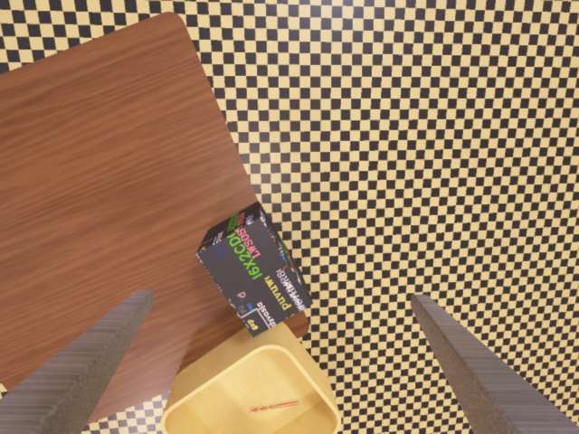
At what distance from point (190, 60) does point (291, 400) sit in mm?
350

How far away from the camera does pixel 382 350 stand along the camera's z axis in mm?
351

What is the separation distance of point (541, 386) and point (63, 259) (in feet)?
1.79

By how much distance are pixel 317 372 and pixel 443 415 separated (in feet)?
0.60

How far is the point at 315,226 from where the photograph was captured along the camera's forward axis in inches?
12.26

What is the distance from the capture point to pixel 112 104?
267 mm

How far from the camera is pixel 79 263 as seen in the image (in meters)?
0.29

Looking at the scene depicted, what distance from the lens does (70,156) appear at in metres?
0.27

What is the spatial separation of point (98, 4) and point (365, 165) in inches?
10.09

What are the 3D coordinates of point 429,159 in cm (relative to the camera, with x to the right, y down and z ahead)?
(13.5, -5.6, 31.0)

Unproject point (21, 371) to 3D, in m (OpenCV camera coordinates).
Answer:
(-0.259, 0.149, 0.309)

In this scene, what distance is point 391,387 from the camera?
0.36 meters

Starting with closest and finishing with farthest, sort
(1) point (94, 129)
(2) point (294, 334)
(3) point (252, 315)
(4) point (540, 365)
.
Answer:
(3) point (252, 315) < (1) point (94, 129) < (2) point (294, 334) < (4) point (540, 365)

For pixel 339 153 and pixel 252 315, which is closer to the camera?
pixel 252 315

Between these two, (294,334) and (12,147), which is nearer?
(12,147)

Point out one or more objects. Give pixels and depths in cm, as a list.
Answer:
- tray (252, 390): 34.0 cm
- box (254, 269): 24.0 cm

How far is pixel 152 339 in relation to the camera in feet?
1.04

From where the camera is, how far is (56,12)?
0.25 meters
